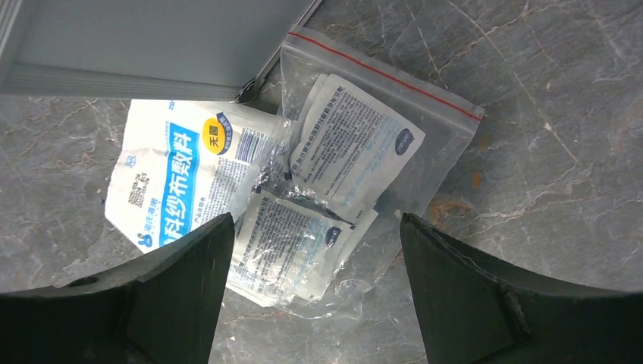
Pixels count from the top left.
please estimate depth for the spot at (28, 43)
around 2.5 in
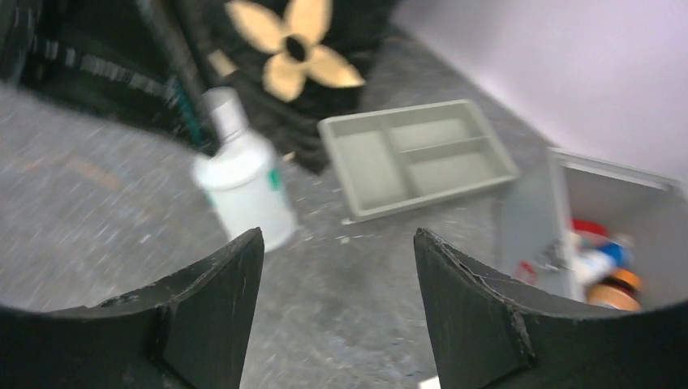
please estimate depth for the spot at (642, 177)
around 15.0 in
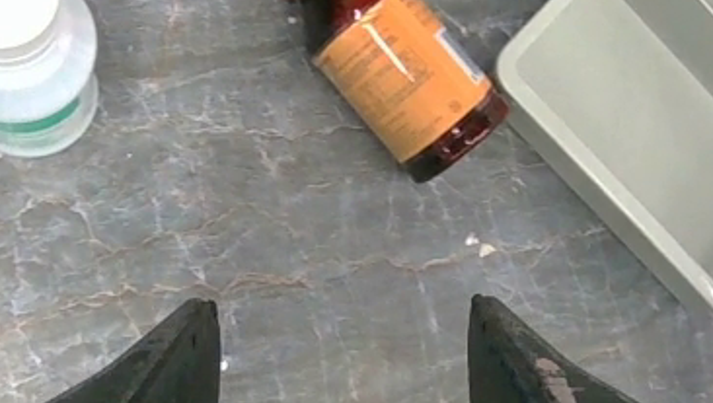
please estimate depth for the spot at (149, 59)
around 12.0 in
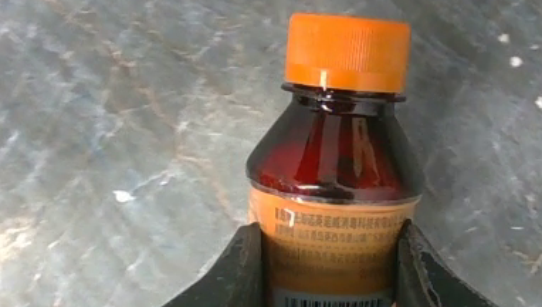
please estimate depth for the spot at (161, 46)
around 8.0 in
